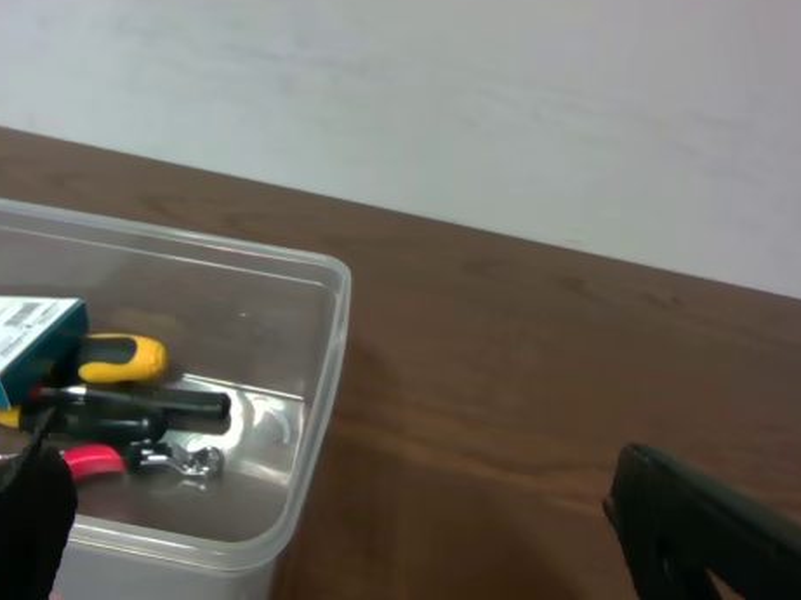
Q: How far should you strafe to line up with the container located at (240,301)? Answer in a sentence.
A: The left/right displacement of the container located at (240,301) relative to the tool tip is 5.8 centimeters to the left.
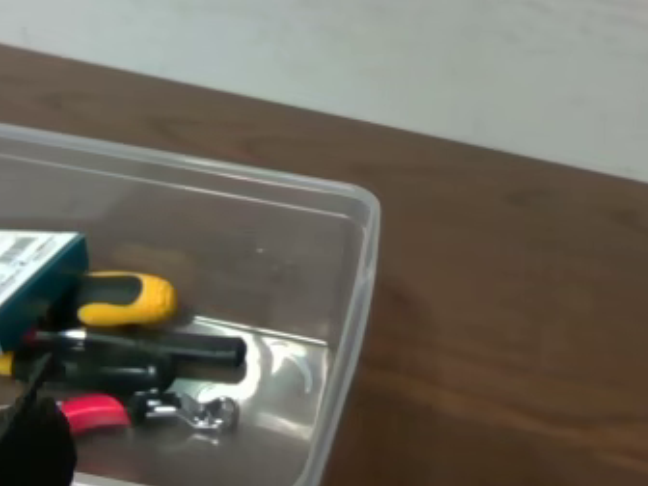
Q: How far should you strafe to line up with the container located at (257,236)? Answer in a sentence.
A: The left/right displacement of the container located at (257,236) relative to the tool tip is 5.8 centimeters to the left.
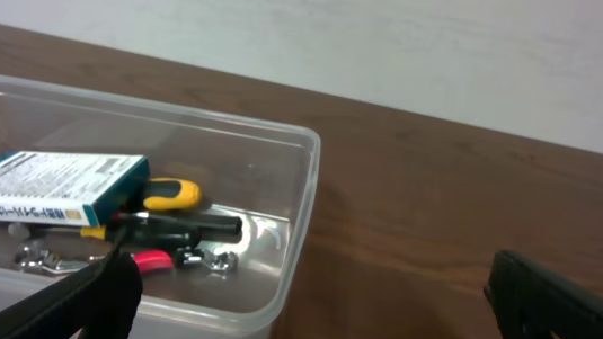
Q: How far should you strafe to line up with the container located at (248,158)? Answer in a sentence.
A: The left/right displacement of the container located at (248,158) relative to the tool tip is 5.8 centimeters to the left.
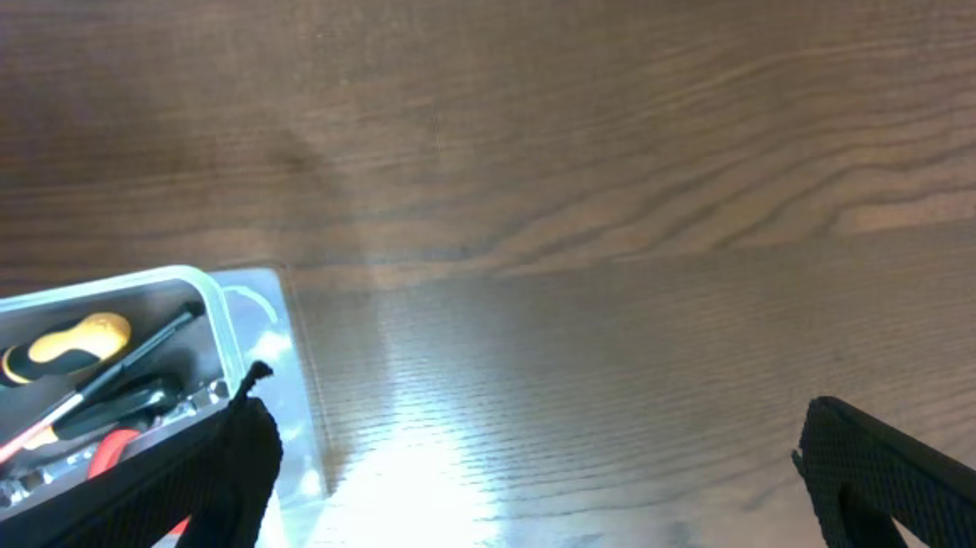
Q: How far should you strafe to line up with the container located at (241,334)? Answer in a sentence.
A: The left/right displacement of the container located at (241,334) relative to the tool tip is 19.0 centimeters to the left.
